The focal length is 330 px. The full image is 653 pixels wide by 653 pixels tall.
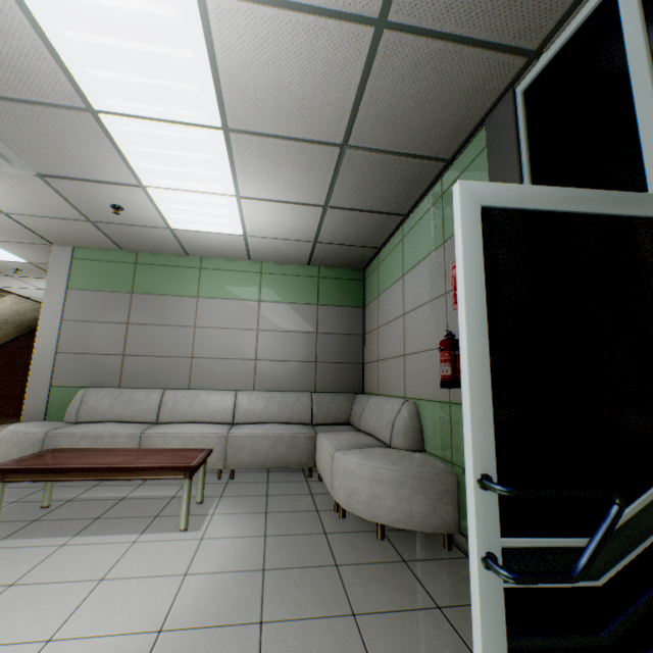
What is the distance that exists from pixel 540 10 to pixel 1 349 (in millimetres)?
14104

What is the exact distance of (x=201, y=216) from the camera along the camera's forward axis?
4137 millimetres

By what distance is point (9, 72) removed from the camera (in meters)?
2.24

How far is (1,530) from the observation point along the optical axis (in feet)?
8.78

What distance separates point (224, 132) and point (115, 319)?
12.3 feet

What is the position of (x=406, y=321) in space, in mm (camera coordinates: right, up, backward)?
(964, 55, -3928)

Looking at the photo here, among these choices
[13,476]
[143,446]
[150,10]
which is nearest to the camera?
[150,10]

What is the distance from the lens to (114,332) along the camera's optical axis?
5086 millimetres

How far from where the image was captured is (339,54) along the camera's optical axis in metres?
2.06

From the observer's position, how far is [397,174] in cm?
322

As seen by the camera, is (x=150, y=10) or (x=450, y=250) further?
(x=450, y=250)

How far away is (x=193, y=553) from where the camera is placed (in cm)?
239

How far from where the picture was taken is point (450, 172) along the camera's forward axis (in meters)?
3.08

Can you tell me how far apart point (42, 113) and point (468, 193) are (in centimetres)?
332

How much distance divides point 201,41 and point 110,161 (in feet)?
5.69

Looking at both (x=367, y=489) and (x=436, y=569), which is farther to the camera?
(x=367, y=489)

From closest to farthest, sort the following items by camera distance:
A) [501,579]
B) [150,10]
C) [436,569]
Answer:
[501,579], [150,10], [436,569]

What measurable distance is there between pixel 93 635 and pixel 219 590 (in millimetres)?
629

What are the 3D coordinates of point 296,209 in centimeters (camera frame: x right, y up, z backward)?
(-36, 140, -391)

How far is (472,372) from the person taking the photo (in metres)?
1.06

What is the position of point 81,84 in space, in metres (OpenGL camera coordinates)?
(-1.74, 1.71, -2.31)

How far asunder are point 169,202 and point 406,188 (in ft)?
8.87

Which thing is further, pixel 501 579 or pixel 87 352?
pixel 87 352
